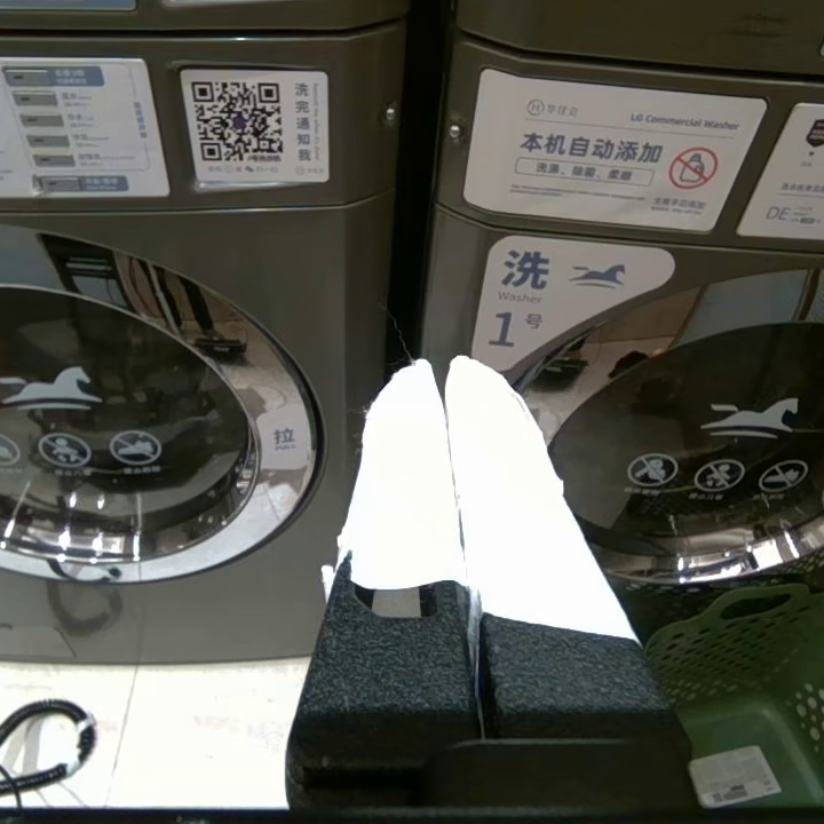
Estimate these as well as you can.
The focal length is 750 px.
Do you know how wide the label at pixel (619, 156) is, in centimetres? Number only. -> 10.0
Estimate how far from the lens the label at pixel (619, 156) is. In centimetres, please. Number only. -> 52.8
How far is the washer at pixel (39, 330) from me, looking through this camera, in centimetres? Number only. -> 68.3
